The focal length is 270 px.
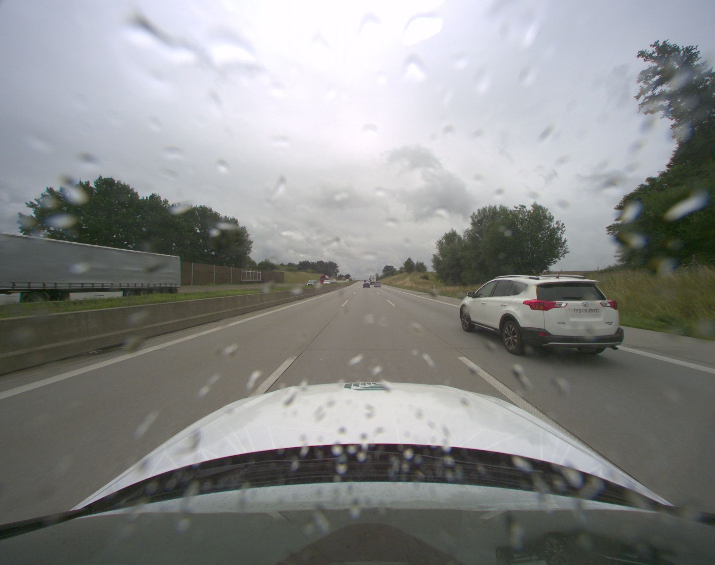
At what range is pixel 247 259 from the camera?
6846cm

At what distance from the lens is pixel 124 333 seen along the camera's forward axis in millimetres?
7158

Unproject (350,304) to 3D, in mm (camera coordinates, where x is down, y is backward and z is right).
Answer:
(1649, -18691, -819)

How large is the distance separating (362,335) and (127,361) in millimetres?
5300

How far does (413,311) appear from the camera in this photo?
555 inches

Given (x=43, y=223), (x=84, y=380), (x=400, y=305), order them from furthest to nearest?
(x=43, y=223) → (x=400, y=305) → (x=84, y=380)

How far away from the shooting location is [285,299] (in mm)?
21580

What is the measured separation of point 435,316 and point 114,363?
10.3 m

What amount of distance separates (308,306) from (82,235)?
3486cm

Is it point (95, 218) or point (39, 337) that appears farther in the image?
point (95, 218)

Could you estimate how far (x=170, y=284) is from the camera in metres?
25.0

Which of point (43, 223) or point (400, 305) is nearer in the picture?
point (400, 305)

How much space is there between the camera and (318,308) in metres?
16.1

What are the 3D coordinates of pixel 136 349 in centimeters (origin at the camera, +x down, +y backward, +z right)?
(159, -630, -533)

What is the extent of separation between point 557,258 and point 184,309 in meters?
36.7

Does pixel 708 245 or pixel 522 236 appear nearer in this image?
pixel 708 245

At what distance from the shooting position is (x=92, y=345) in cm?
634

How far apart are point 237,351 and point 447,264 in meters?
50.4

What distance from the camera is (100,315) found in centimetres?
662

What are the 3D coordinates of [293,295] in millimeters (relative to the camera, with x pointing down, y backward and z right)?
(1296, -24302, -6262)

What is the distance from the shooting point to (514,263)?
32461mm

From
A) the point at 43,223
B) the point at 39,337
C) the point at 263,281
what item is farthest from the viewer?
the point at 263,281

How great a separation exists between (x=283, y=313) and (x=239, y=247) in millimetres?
49288
